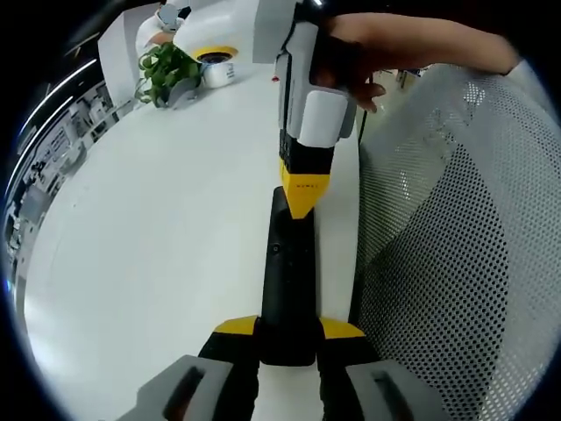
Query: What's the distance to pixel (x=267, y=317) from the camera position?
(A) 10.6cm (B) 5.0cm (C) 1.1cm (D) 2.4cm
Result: A
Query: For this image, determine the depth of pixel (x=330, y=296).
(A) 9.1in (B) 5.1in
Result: B
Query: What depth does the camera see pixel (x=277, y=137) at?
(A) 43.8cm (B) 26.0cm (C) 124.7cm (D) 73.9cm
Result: B
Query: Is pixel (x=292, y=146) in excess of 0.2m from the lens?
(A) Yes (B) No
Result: B
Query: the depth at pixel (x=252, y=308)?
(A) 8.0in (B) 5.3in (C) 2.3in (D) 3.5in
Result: B
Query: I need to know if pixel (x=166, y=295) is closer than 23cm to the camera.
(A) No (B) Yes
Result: B
